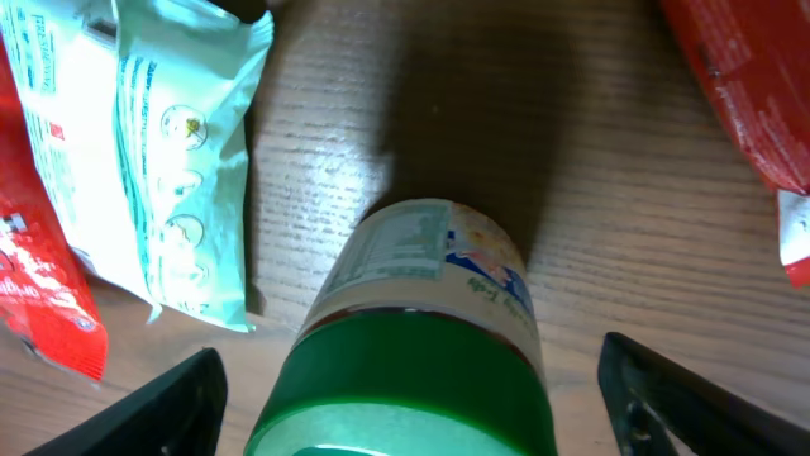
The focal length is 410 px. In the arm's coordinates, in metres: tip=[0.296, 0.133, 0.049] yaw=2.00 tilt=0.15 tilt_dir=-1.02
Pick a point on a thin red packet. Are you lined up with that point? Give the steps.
Thin red packet: pixel (48, 312)
Where the gripper would land: (427, 249)
Gap right in the image: about -0.143 m
Gap up in the image: about -0.026 m
Image right, in the arm's axes = (cos(yaw), sin(yaw)) = (cos(2.00), sin(2.00)) = (-0.416, 0.909)
Image up, in the arm's axes = (-sin(yaw), cos(yaw)) = (-0.909, -0.416)
Move = gap right * image right + gap up * image up = -0.143 * (-0.416, 0.909) + (-0.026) * (-0.909, -0.416) = (0.083, -0.119) m
Goal = tip + move = (0.296, 0.133) + (0.083, -0.119) = (0.379, 0.014) m
Distance to move = sqrt(0.083^2 + (-0.119)^2) = 0.145 m
Lined up (within 0.02 m)? 0.145 >= 0.02, so no
